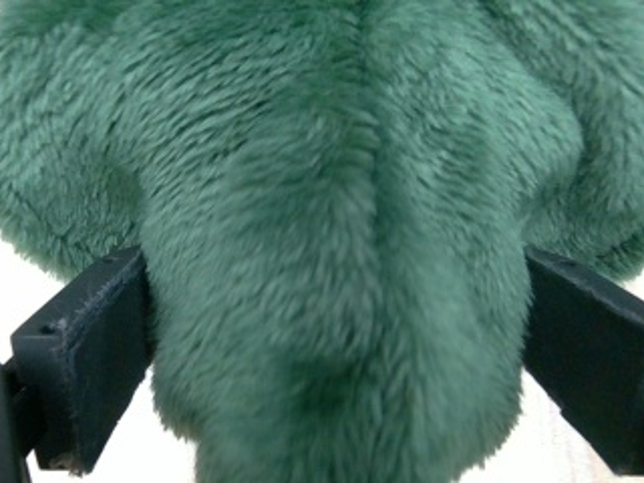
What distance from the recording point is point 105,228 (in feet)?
0.30

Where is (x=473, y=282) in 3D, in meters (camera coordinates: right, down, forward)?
(0.027, 0.007, 0.079)

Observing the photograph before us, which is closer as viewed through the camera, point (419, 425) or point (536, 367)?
point (419, 425)

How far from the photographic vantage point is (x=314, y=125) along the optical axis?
74mm

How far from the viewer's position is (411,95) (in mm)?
78

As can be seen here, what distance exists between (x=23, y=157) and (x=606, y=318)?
0.11m

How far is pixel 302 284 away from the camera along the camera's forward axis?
0.220ft

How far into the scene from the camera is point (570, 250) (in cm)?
10.4

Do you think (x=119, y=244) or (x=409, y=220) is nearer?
(x=409, y=220)

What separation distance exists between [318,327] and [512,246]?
4.3 cm

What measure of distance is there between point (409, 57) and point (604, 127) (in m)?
0.05

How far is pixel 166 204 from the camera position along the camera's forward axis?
0.08 m

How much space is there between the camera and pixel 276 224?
71 mm

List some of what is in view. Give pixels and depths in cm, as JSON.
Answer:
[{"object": "plush", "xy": [339, 202], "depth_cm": 6.9}]

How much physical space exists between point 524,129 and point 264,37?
54 millimetres

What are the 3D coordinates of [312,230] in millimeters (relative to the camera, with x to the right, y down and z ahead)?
(-2, -2, 69)

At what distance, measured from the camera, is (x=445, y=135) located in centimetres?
8.0
